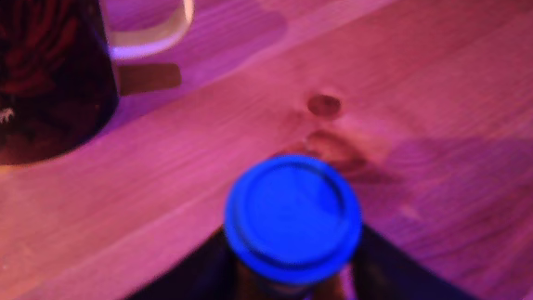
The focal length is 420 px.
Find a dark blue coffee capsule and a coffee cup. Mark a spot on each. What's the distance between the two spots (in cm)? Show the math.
Dark blue coffee capsule: at (292, 219), depth ~ 9.8 cm
Coffee cup: at (32, 51), depth ~ 12.1 cm
Gap in the image plane ~ 8.5 cm
Depth gap = 12.1 - 9.8 = 2.3 cm
Distance = sqrt(gap in the image plane**2 + depth gap**2) = sqrt(8.5**2 + 2.3**2) = 8.8 cm
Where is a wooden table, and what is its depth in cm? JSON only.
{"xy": [439, 78], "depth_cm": 19.9}
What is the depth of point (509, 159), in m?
0.174
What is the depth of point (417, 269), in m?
0.095
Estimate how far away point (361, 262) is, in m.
0.111
